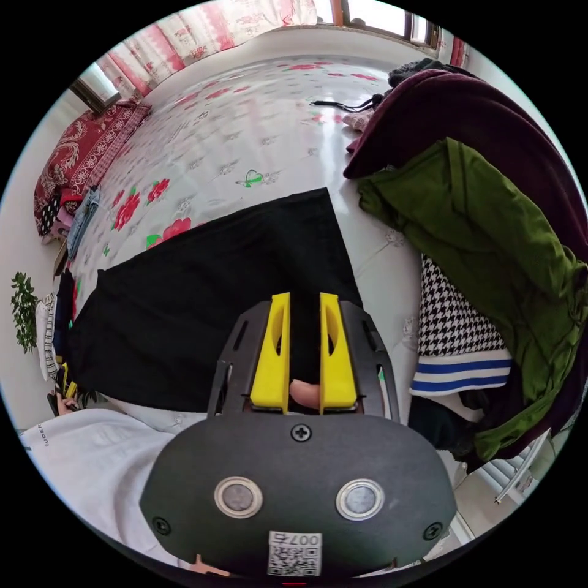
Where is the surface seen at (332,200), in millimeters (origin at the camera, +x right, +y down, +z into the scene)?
(71, -190, 295)

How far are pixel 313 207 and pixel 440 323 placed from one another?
11.19 inches

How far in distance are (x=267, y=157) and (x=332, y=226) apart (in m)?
0.260

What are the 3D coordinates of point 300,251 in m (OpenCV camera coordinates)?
(0.008, -0.076, 0.266)

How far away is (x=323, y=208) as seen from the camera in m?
0.289

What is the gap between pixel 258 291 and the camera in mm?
276

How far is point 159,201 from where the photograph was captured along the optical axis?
14.50 inches

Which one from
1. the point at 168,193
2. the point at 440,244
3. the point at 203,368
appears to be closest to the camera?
the point at 440,244

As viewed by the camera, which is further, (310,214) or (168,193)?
(168,193)

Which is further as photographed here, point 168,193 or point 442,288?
point 168,193

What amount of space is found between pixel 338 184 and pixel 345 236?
12.6cm

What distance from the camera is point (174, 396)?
275 mm

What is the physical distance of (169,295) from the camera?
30.4 centimetres

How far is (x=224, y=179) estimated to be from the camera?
1.114 ft

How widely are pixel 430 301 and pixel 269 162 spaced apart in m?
0.438

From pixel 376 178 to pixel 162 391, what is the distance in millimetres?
609

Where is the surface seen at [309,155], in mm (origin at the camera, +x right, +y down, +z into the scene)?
(32, -336, 320)

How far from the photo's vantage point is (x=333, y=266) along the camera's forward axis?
0.888ft

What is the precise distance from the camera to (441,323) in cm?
19.4

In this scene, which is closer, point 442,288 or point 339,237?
point 442,288

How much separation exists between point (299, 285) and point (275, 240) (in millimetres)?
87

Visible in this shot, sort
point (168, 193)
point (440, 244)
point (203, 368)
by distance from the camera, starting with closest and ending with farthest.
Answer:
1. point (440, 244)
2. point (203, 368)
3. point (168, 193)

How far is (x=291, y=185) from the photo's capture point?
31.1cm
